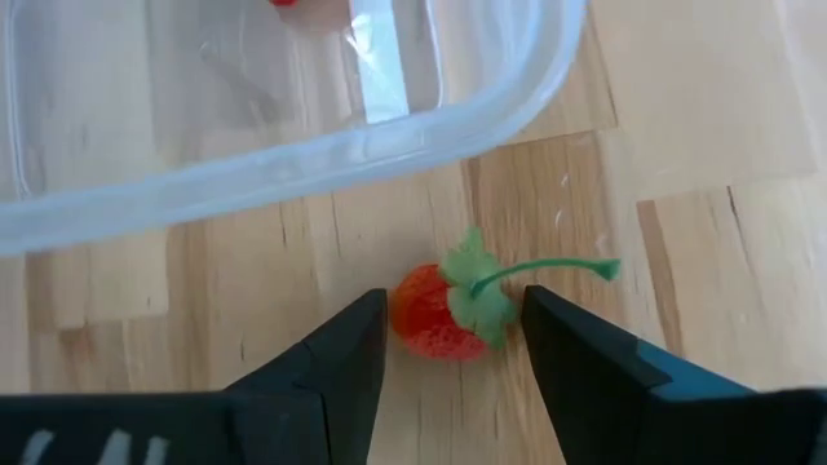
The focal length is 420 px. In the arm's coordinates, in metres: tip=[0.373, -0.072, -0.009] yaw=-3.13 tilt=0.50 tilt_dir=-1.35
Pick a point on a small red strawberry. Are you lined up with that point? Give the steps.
Small red strawberry: at (452, 309)
Where the gripper would land: (460, 307)
Gap right in the image: about -0.001 m
Gap up in the image: about -0.001 m
Image right, in the arm's axes = (cos(yaw), sin(yaw)) = (cos(-3.13), sin(-3.13)) = (-1.000, -0.012)
Image up, in the arm's axes = (-sin(yaw), cos(yaw)) = (0.012, -1.000)
Move = gap right * image right + gap up * image up = -0.001 * (-1.000, -0.012) + (-0.001) * (0.012, -1.000) = (0.001, 0.001) m
New position = tip + move = (0.373, -0.072) + (0.001, 0.001) = (0.374, -0.071) m
Length of the move = sqrt(0.001^2 + 0.001^2) = 0.001 m
Lined up (within 0.02 m)? 0.001 < 0.02, so yes
